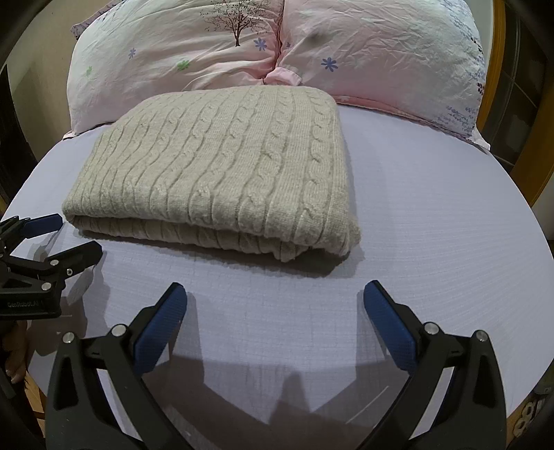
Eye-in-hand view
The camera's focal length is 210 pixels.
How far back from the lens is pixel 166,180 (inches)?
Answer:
The depth is 4.0in.
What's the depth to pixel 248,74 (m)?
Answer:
0.264m.
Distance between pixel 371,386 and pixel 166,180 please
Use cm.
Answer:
Straight line: 15.4cm.
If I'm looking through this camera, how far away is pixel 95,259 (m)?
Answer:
I'd say 0.107m.
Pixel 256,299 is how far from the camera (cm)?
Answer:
It's 10.6cm away.
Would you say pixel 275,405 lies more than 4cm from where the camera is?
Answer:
yes
